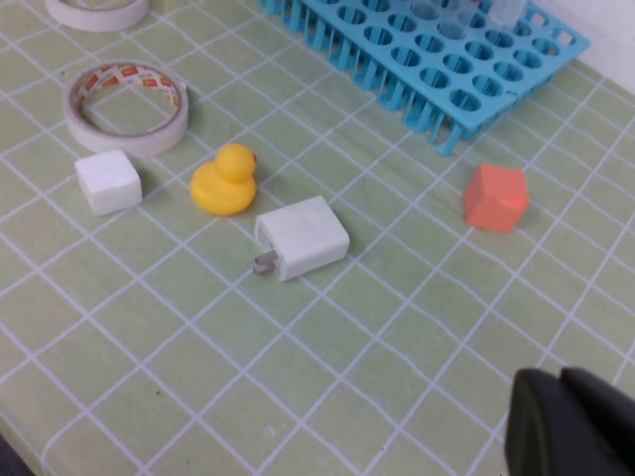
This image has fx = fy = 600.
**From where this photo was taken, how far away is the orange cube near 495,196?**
around 46.2 cm

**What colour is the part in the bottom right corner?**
Black.

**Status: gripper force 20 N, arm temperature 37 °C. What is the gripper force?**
The gripper force is 20 N.

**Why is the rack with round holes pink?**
The rack with round holes is actually blue, not pink.

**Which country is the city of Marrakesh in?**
Marrakesh is in Morocco.

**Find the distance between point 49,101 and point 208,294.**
around 21.3 cm

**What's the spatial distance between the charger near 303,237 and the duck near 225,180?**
around 7.3 cm

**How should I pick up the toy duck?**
Gently, around its body.

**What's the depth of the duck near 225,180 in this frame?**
around 43.6 cm

